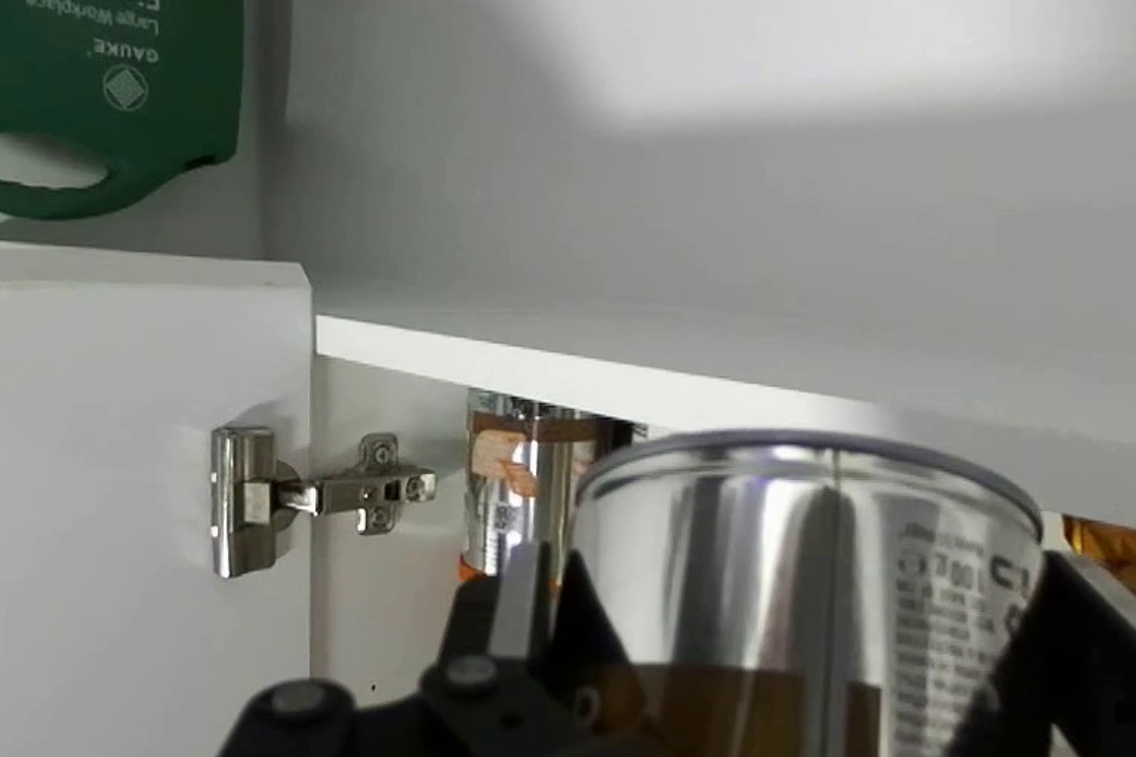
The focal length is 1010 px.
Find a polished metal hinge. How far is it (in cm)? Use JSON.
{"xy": [264, 495], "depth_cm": 45.5}
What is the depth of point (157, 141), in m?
0.913
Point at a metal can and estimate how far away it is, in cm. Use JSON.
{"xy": [810, 562], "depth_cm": 13.3}
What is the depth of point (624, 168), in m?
0.681
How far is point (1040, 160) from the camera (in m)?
0.479
